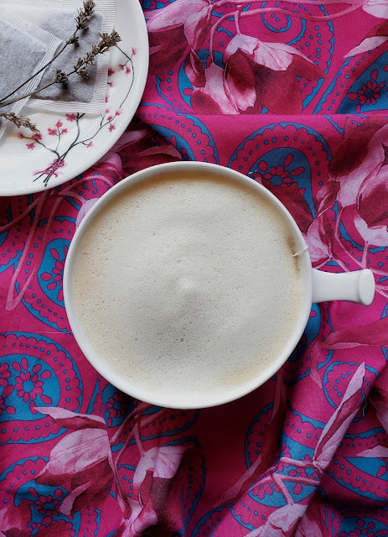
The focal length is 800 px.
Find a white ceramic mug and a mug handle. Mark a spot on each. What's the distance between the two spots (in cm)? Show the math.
White ceramic mug: pixel (310, 290), depth: about 37.4 cm
Mug handle: pixel (344, 286), depth: about 37.2 cm
Gap across the image: about 1.6 cm
Depth gap = 37.4 - 37.2 = 0.2 cm
Distance = sqrt(gap across the image^2 + depth gap^2) = sqrt(1.6^2 + 0.2^2) = 1.6 cm
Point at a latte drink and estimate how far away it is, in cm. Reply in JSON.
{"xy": [187, 285], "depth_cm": 36.3}
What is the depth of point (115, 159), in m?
0.422
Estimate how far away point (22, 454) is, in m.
0.417
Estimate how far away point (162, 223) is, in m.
0.374
